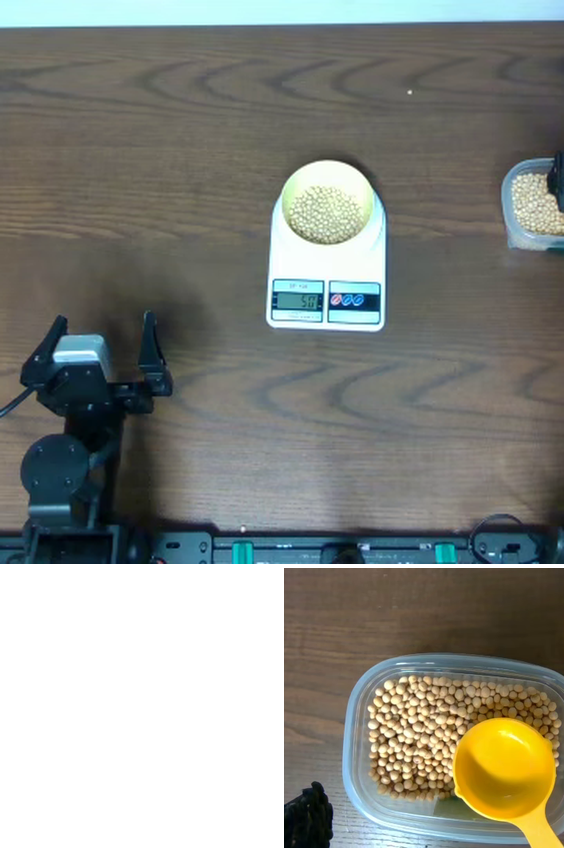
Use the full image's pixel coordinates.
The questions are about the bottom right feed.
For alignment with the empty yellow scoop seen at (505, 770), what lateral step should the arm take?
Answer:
right 1.4in
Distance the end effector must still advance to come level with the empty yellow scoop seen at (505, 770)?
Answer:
about 2.8in
